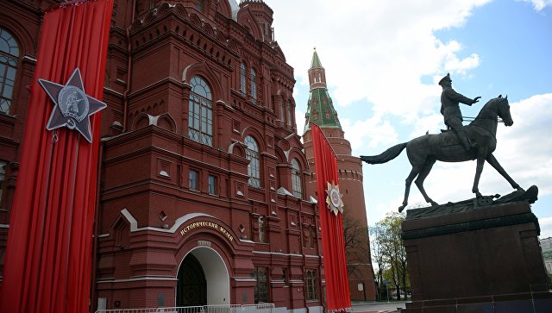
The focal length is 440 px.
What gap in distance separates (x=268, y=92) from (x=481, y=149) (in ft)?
73.6

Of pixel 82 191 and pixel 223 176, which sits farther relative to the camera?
pixel 223 176

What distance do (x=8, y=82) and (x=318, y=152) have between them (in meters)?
17.1

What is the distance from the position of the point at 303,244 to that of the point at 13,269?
22313mm

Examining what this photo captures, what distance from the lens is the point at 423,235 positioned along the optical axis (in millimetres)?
11617

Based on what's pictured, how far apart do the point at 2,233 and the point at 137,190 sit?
509 centimetres

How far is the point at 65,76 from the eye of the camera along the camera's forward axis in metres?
14.4

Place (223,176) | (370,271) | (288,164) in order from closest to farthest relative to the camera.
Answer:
(223,176) < (288,164) < (370,271)

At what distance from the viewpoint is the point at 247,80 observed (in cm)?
3153

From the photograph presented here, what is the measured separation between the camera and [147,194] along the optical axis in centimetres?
1819

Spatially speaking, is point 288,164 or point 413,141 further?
point 288,164

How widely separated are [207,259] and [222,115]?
7.70 metres

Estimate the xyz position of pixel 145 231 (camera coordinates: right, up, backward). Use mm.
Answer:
(-5185, -2978, -17359)

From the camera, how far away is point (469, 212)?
11180mm

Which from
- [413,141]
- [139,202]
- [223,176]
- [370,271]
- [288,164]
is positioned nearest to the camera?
[413,141]

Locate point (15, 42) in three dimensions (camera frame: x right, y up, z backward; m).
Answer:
(-11.25, 4.92, -18.92)

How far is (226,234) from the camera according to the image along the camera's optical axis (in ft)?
67.4

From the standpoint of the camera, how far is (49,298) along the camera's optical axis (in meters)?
12.1

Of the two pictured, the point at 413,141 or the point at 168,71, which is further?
the point at 168,71

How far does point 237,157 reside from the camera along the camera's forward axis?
23.5m

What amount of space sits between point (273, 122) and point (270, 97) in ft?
7.37

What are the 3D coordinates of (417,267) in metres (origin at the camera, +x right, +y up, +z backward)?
(3.71, -2.93, -11.51)

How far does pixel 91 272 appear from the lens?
18469mm
